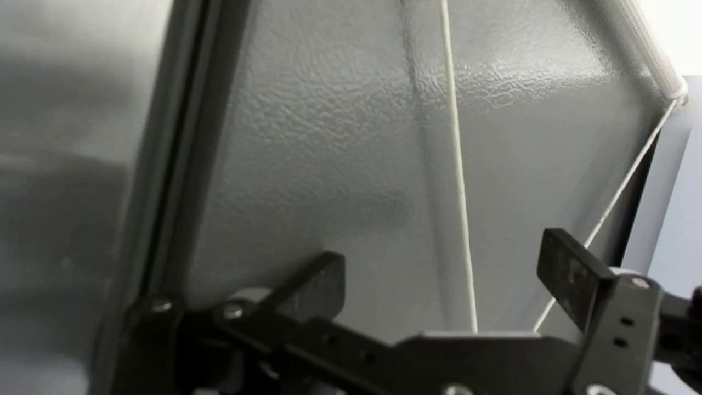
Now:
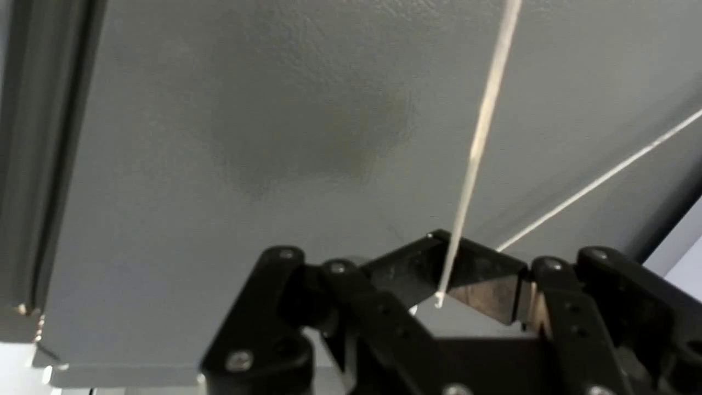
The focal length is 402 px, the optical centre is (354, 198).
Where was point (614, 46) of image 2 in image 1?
[563, 159]
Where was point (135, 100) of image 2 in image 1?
hidden
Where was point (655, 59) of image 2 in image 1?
[587, 159]
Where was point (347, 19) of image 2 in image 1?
[395, 202]
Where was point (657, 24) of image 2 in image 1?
[583, 136]
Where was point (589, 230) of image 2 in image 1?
hidden
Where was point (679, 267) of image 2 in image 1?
hidden
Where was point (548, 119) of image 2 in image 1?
[535, 227]
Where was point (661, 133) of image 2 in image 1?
[600, 208]
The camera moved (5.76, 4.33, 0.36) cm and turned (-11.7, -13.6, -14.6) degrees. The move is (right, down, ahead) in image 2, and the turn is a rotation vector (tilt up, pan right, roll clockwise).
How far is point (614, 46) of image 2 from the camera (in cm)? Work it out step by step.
In image 1: (563, 159)
Lens distortion: small
Corrected for the turn = (563, 159) rotated by (11.7, 13.6, 14.6) degrees = (729, 140)
Shift in x = 729 − 614 = 115 px
Pixels from centre = 729 − 354 = 375 px
Depth = (focal length × move right − pixels from centre × move ahead) / shift = (402 × 5.76 − 375 × 0.36) / 115 = (2315.52 − 135) / 115 = 2180.52 / 115 = 19.0 cm
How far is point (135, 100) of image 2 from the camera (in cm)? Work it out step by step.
In image 1: hidden, so can't triangulate
Estimated depth ≈ 13.6 cm
